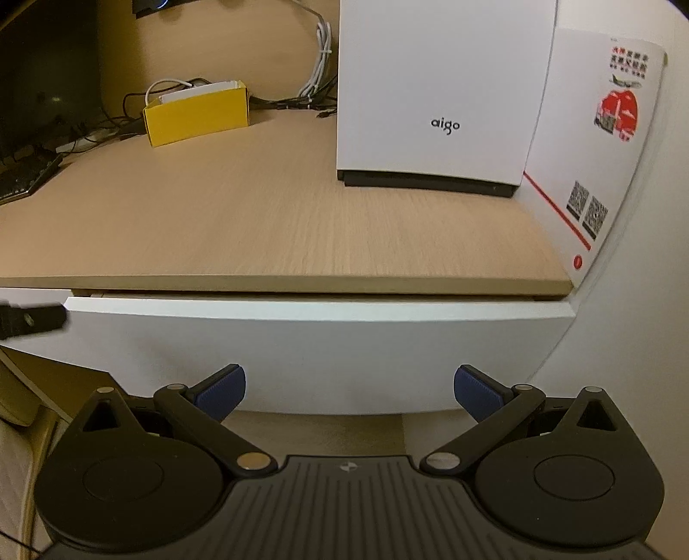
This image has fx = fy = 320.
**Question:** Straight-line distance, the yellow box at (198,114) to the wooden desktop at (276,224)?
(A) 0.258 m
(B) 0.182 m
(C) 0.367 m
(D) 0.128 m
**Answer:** (C) 0.367 m

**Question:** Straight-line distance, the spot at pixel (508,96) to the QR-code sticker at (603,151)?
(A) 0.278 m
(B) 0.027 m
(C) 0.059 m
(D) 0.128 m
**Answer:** (D) 0.128 m

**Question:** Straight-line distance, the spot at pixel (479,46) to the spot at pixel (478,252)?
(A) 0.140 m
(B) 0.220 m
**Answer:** (B) 0.220 m

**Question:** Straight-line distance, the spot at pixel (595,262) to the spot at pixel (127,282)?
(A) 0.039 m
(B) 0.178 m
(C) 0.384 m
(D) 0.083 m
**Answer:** (C) 0.384 m

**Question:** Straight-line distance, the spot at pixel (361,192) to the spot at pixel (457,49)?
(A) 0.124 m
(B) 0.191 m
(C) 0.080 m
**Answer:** (B) 0.191 m

